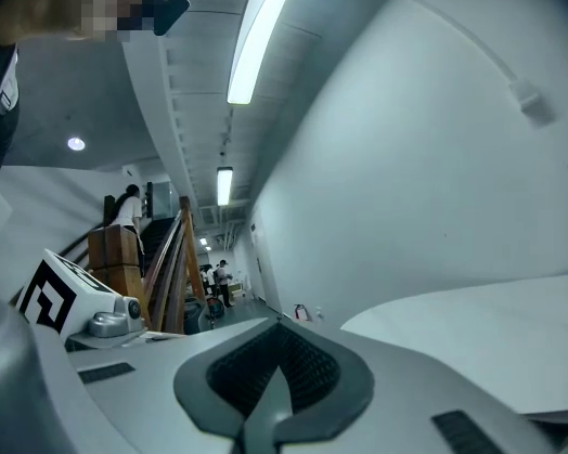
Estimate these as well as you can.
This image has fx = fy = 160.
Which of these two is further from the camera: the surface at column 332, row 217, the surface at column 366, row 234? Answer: surface at column 332, row 217
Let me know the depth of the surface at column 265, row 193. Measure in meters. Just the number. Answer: 2.15
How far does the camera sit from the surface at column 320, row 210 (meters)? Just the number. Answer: 1.18
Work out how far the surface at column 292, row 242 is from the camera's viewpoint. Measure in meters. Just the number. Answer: 1.67
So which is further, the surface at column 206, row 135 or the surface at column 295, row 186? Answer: surface at column 206, row 135
